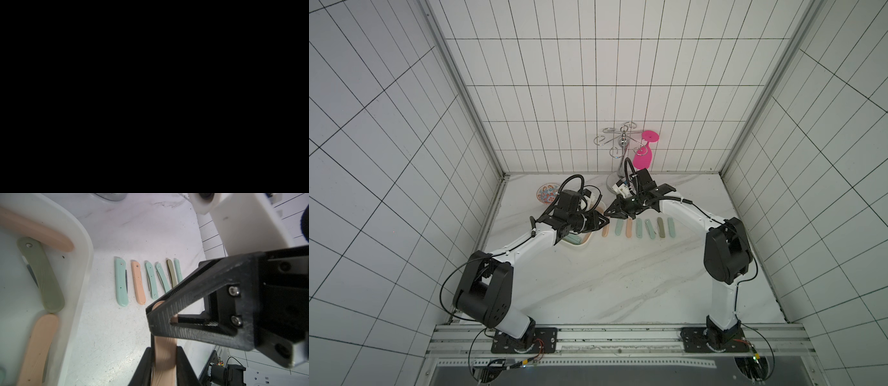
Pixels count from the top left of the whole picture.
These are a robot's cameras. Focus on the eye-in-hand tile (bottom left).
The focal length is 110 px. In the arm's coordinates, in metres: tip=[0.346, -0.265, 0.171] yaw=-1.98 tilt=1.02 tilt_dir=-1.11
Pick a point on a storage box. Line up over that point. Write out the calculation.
Storage box: at (87, 260)
Going straight down, the gripper lands at: (159, 351)
Error right in the picture ≈ -0.047 m
Error up in the picture ≈ 0.096 m
Picture right, in the arm's axes = (cos(yaw), sin(yaw)) = (cos(-1.98), sin(-1.98)) = (-0.398, -0.917)
Picture up, in the arm's axes = (-sin(yaw), cos(yaw)) = (0.917, -0.398)
Move = error right * picture right + error up * picture up = -0.047 * (-0.398, -0.917) + 0.096 * (0.917, -0.398) = (0.107, 0.005) m
New position = tip + move = (0.346, -0.265) + (0.107, 0.005) = (0.453, -0.260) m
Distance to move = sqrt(0.107^2 + 0.005^2) = 0.107 m
Lined up to begin with (within 0.02 m)? 0.107 >= 0.02, so no
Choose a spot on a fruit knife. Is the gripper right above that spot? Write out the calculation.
Fruit knife: at (164, 361)
Going straight down, the gripper lands at: (159, 351)
Error right in the picture ≈ -0.005 m (as if seen from straight overhead; perspective puts the point's pixel right of the landing spot)
Error up in the picture ≈ -0.004 m
Picture right, in the arm's axes = (cos(yaw), sin(yaw)) = (cos(-1.98), sin(-1.98)) = (-0.398, -0.917)
Picture up, in the arm's axes = (-sin(yaw), cos(yaw)) = (0.917, -0.398)
Move = error right * picture right + error up * picture up = -0.005 * (-0.398, -0.917) + (-0.004) * (0.917, -0.398) = (-0.002, 0.006) m
New position = tip + move = (0.346, -0.265) + (-0.002, 0.006) = (0.344, -0.259) m
Distance to move = sqrt((-0.002)^2 + 0.006^2) = 0.006 m
Lined up (within 0.02 m)? 0.006 < 0.02, so yes
